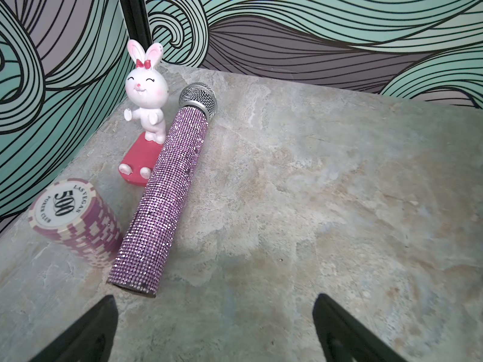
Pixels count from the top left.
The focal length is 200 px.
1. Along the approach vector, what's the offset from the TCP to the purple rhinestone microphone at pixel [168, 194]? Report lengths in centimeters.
approx. 9.6 centimeters
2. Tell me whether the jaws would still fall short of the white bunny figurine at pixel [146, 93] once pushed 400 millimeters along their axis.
no
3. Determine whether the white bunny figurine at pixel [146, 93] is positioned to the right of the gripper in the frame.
no
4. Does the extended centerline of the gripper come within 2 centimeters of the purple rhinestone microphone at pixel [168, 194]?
no
